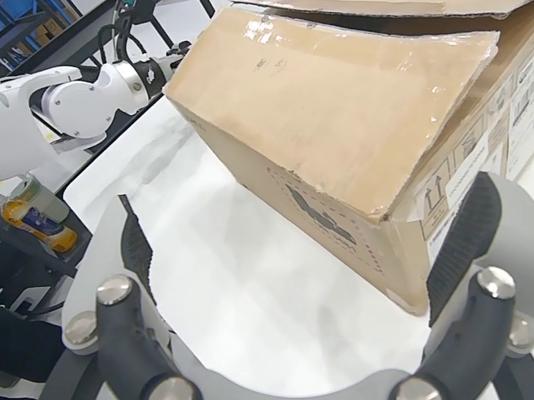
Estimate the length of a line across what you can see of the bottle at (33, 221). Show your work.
Physical span ~ 18.7 cm
Edges: (3, 204), (74, 246)
Span in the image = sqrt((74 - 3)**2 + (246 - 204)**2) = 82 px
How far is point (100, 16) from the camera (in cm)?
90.3
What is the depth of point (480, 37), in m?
0.180
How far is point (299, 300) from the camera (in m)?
0.336
